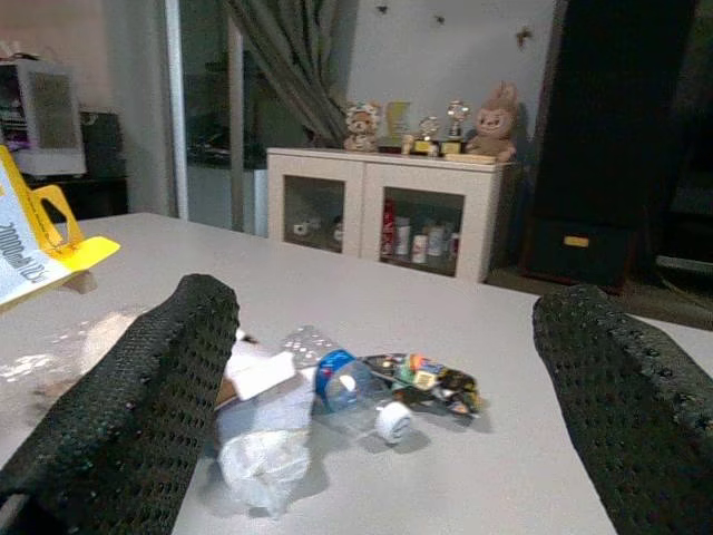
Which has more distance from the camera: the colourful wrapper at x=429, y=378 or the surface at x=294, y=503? colourful wrapper at x=429, y=378
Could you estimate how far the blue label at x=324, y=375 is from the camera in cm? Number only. 38.1
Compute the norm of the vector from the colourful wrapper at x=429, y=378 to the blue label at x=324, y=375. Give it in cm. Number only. 9.4
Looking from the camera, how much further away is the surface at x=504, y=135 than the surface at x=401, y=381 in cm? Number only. 88.8
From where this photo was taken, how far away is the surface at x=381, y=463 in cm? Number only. 33.4
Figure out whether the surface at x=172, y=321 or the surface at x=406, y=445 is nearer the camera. surface at x=172, y=321
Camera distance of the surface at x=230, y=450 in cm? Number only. 30.8
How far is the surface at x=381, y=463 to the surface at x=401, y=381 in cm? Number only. 8.3
